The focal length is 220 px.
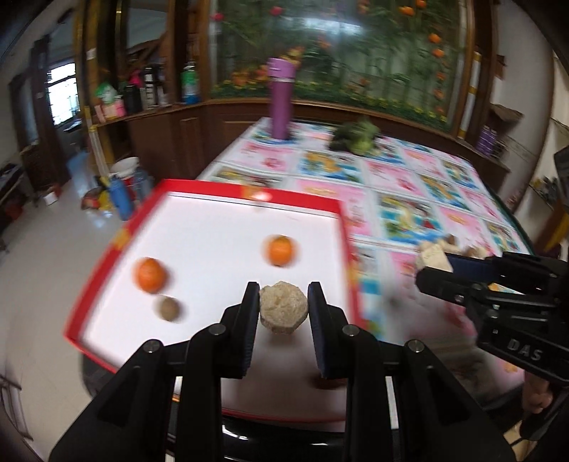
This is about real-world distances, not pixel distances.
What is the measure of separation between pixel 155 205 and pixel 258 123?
17.68 inches

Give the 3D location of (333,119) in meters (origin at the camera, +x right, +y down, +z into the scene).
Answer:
(0.308, -0.694, 1.167)

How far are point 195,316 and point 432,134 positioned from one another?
62.33 inches

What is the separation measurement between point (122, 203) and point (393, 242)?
1679mm

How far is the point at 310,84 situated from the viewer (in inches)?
44.36

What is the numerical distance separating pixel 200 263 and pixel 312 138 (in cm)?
46.9

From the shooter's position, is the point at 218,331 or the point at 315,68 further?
the point at 315,68

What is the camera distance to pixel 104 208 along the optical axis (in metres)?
1.48

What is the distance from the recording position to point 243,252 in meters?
0.23

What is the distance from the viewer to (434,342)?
161 millimetres

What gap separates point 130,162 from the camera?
137.5 cm

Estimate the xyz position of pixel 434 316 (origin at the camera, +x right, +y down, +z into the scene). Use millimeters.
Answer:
(166, 91, 184)

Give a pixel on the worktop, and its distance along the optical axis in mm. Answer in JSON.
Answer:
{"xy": [409, 185], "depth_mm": 394}

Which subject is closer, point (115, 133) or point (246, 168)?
point (246, 168)

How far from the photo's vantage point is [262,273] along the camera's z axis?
0.21 metres

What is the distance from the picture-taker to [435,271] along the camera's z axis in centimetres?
9.7

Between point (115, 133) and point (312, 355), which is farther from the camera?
point (115, 133)

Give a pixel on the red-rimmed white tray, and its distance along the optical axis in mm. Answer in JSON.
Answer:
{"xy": [199, 227], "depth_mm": 254}

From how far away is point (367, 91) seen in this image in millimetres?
1085
